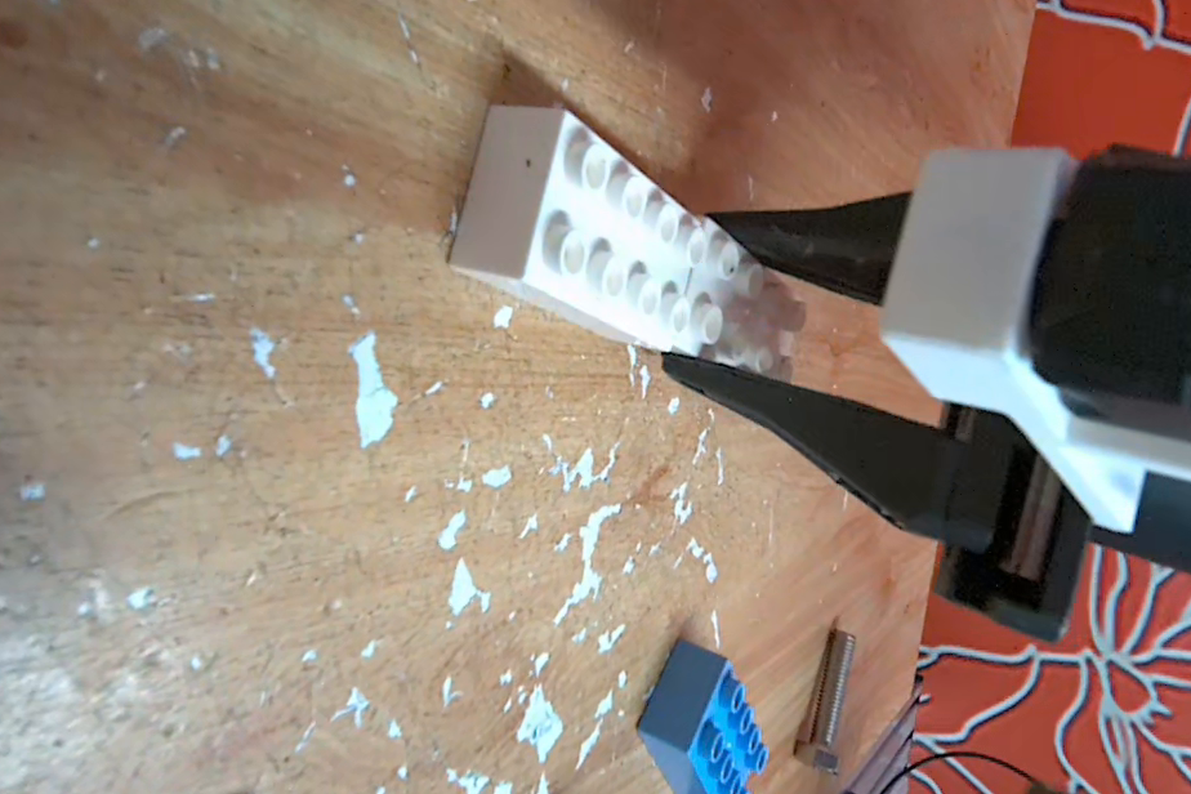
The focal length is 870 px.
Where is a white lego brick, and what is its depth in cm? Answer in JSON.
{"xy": [578, 233], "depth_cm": 17.0}
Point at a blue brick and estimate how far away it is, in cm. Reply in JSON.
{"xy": [697, 717], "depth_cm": 27.1}
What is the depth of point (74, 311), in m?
0.112
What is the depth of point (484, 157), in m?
0.170
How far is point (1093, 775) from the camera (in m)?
0.678
